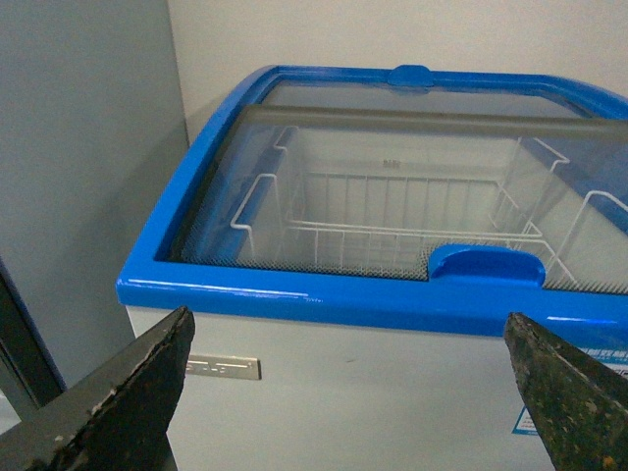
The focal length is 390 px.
* **the chest freezer lateral side:** right
* **up/down move to align with the chest freezer (tool frame) (cm; count up as positive):** -10.8
* **the chest freezer z distance from camera (cm):** 26.0
